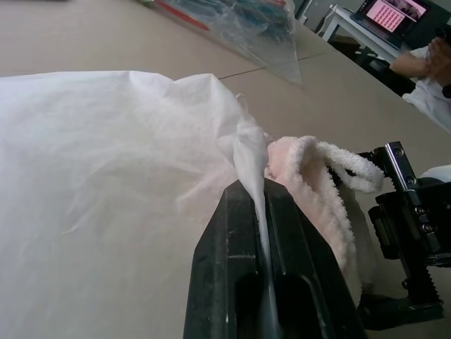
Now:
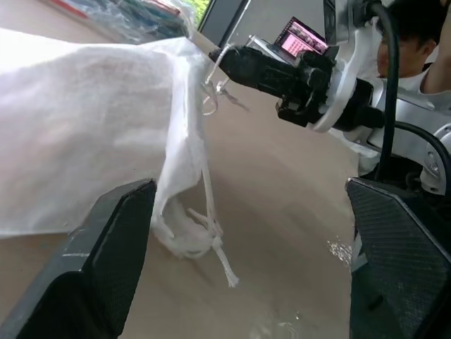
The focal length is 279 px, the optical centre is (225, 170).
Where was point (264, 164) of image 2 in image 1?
hidden
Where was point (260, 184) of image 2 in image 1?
hidden
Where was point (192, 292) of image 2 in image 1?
out of view
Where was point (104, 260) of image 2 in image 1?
on the gripper
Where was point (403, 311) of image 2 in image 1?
on the gripper
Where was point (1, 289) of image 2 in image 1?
out of view
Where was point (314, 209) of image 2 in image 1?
out of view
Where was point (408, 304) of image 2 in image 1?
on the gripper
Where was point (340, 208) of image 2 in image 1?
out of view
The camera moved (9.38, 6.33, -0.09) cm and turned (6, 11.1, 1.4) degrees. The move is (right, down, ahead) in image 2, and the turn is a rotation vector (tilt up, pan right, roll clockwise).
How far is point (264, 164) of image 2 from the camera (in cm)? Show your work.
In image 1: hidden, so can't triangulate
Depth by eye ~ 36.2 cm
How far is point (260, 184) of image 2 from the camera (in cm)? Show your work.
In image 1: hidden, so can't triangulate
Depth by eye ~ 32.1 cm
